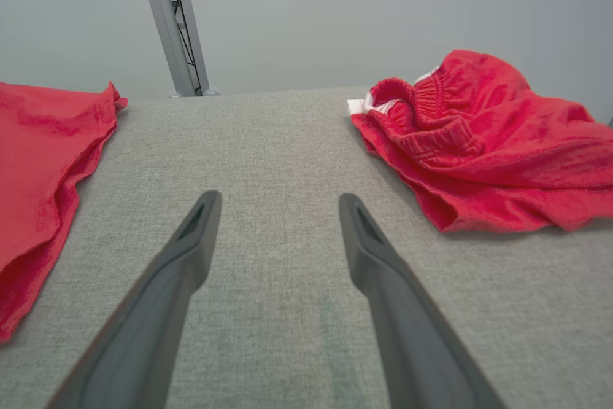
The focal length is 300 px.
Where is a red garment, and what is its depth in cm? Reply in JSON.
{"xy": [501, 153], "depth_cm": 15.3}
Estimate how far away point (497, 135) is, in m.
0.169
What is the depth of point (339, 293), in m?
0.139
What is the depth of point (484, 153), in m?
0.159
